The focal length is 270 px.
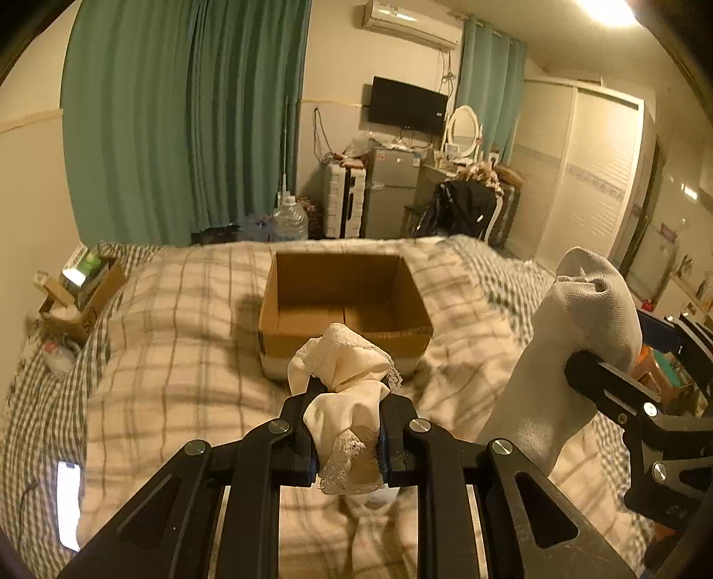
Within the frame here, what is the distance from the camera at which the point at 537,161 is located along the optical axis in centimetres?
196.4

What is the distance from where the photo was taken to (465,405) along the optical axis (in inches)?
11.27

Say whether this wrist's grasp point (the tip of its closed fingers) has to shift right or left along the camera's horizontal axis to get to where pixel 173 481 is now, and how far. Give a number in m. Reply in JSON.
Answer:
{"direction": "left", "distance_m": 0.044}

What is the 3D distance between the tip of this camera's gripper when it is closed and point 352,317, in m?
0.36

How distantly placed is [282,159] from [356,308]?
2082 mm

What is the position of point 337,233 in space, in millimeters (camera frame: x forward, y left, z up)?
(2109, 68, 560)

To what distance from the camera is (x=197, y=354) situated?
1.070ft

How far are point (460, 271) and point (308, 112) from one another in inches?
81.05

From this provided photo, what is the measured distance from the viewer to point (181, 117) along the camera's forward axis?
142.3 centimetres

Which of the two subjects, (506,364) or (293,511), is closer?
(293,511)

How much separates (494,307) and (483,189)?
1232mm

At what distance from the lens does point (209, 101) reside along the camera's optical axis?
5.063 ft

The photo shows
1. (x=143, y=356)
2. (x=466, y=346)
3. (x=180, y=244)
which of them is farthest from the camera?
(x=180, y=244)

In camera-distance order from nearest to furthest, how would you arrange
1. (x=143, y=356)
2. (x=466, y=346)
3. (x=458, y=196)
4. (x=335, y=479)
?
(x=335, y=479)
(x=143, y=356)
(x=466, y=346)
(x=458, y=196)

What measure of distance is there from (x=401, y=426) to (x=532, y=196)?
9.808ft

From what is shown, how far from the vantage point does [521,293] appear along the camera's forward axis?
0.54m

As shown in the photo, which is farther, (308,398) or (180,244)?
(180,244)

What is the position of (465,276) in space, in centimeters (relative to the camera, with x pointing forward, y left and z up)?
(50.5, -23.4, 5.5)

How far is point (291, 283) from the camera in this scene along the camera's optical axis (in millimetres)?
471

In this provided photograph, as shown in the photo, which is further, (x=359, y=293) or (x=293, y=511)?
(x=359, y=293)

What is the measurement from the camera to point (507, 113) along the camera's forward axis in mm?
1975

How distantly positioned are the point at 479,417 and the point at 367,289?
0.30 metres

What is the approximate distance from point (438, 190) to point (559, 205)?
151.9 cm

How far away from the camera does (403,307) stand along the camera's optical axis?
0.44 m

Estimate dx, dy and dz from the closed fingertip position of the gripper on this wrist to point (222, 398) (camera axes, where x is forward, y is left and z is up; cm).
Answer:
(15.5, 14.5, -7.6)

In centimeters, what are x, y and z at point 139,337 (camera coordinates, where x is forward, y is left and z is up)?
(32.0, 30.5, -4.9)

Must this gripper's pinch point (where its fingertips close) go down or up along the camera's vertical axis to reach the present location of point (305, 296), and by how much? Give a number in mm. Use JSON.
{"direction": "up", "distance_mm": 48}
